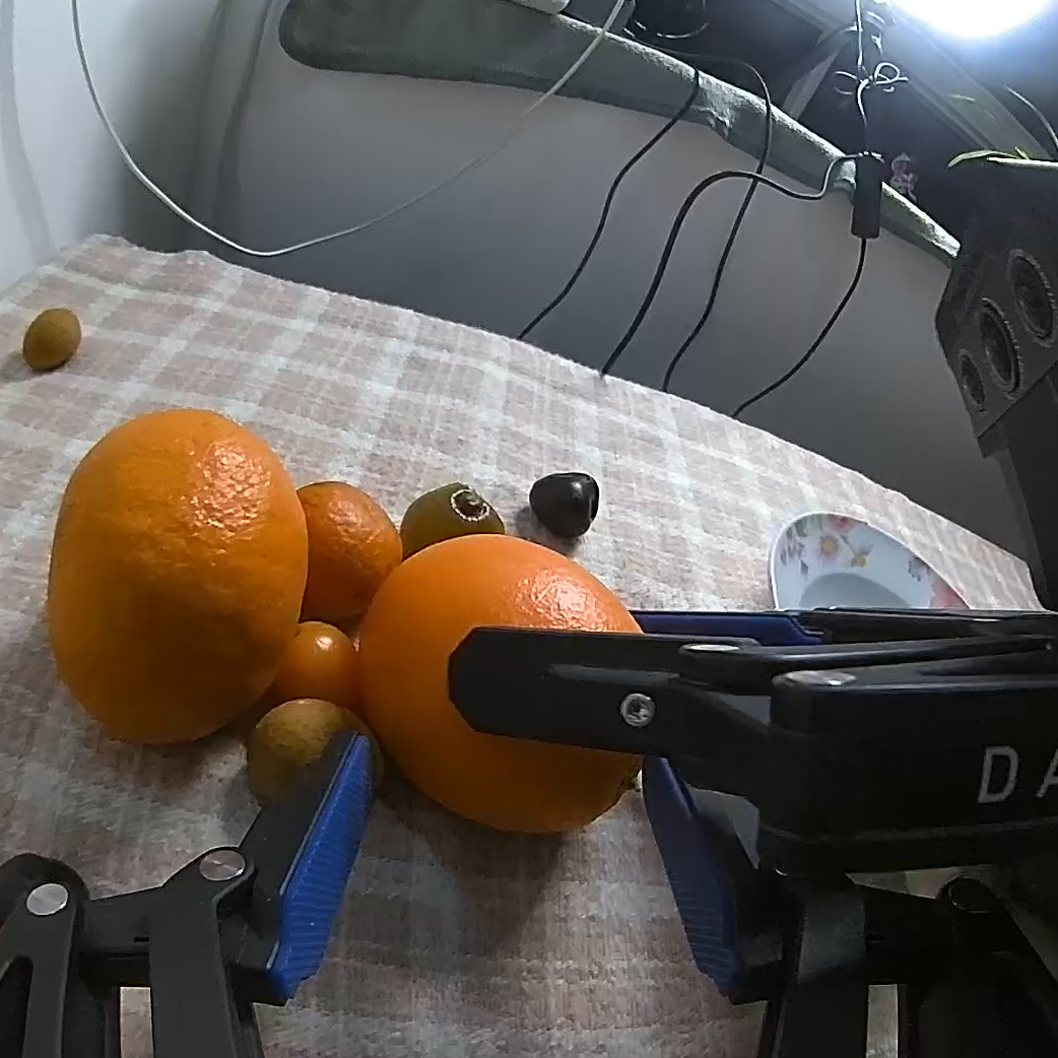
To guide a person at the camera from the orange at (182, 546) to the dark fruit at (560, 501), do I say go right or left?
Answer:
Right
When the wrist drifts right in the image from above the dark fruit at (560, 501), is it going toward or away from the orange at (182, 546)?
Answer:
Away from
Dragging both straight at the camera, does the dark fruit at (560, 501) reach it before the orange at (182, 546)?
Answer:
No
